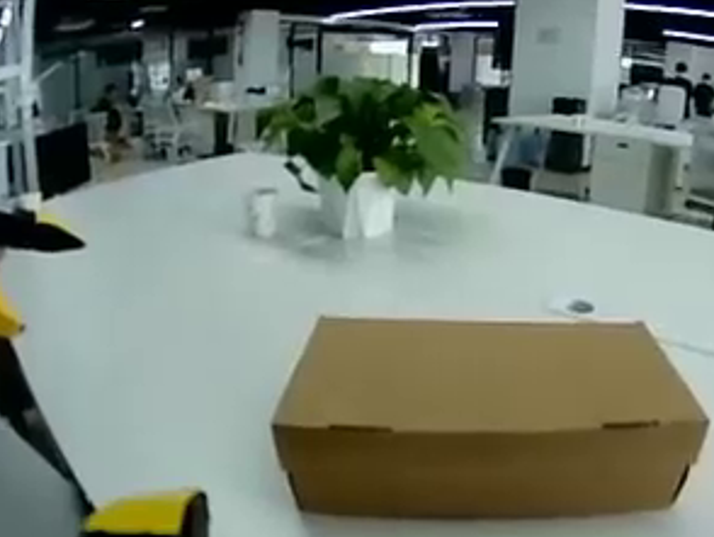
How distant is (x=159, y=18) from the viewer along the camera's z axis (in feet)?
20.023

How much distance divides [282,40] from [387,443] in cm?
714.4

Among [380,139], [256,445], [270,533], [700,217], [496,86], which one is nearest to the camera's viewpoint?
[270,533]

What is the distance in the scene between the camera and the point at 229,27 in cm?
666.2

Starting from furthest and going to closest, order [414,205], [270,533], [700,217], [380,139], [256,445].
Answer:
[700,217] → [414,205] → [380,139] → [256,445] → [270,533]

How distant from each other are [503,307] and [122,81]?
6868 millimetres

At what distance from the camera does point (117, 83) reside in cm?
601.6

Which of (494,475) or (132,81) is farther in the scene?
(132,81)

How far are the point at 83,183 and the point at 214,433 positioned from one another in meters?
2.652

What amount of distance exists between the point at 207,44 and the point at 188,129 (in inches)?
69.93

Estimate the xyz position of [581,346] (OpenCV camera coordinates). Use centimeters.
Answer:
(17.9, 6.4, 38.0)

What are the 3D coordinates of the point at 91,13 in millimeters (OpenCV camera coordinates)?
(-3751, -3199, 5509)

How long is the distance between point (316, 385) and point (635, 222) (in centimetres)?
94.8

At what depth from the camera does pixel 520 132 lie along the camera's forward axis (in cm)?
442.5

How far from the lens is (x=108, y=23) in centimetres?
568.4

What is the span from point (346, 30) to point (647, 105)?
3959mm

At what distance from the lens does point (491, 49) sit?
5.728 metres

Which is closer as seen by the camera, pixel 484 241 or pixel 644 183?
pixel 484 241

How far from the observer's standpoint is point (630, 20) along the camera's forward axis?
17.657 feet

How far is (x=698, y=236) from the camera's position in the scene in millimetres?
912

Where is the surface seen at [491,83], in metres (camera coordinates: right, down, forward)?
(1.560, -2.268, 5.799)

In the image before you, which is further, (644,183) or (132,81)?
(132,81)

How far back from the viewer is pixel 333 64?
252.69 inches
